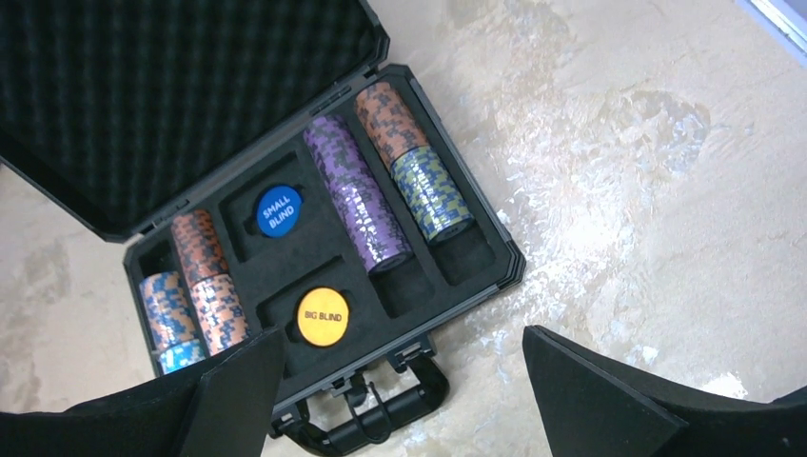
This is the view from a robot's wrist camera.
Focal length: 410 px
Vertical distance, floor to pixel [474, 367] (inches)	0.0
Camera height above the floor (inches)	13.9
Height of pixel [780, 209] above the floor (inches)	0.0
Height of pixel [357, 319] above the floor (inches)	1.6
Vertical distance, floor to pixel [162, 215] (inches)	2.1
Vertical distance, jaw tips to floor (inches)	8.2
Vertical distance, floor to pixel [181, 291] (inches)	2.2
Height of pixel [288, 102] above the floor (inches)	2.2
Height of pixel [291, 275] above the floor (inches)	2.1
